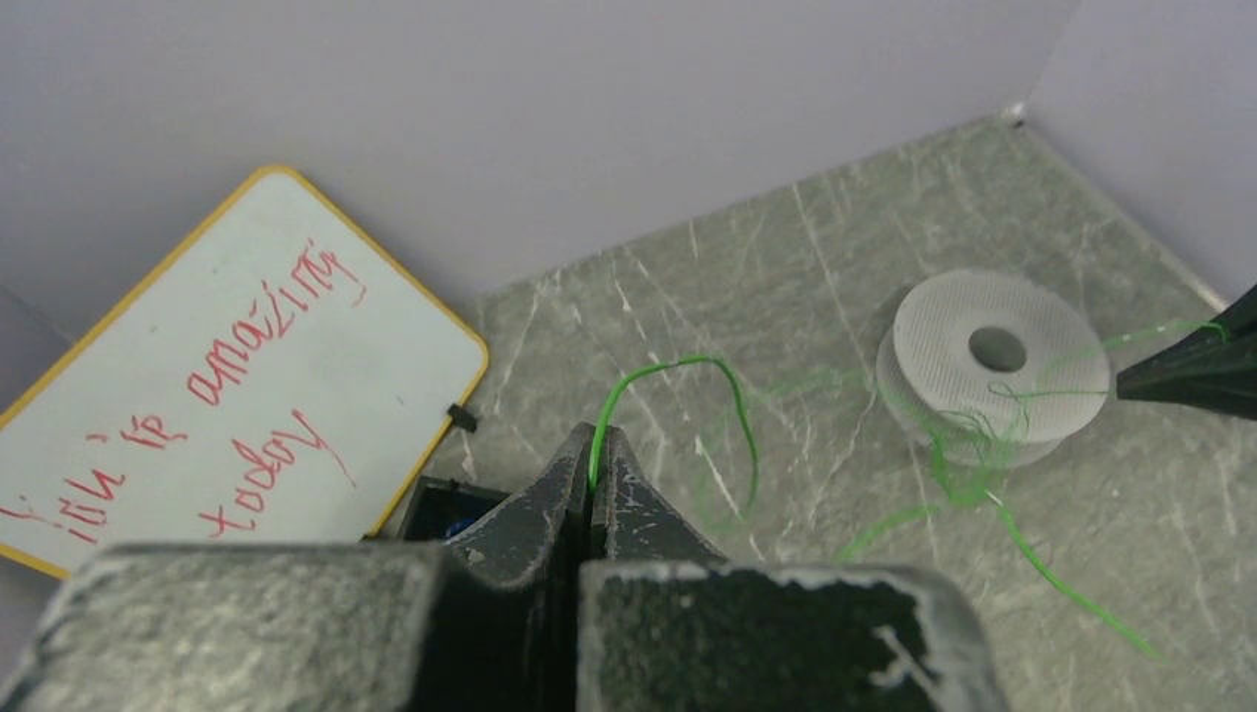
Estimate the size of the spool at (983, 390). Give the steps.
Real size ~ 20.5 cm
Edge pixels: (948, 460), (1036, 285)
Apparent size = sqrt((1036 - 948)**2 + (460 - 285)**2) = 196 px
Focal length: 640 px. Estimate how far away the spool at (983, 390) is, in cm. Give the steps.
Depth = focal length * real size / apparent size = 640 * 20.5 / 196 = 66.9 cm
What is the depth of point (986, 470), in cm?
62.9
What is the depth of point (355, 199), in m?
0.612
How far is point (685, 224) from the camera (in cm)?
81.5
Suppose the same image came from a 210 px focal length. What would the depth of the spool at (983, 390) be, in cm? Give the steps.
Depth = focal length * real size / apparent size = 210 * 20.5 / 196 = 22.0 cm
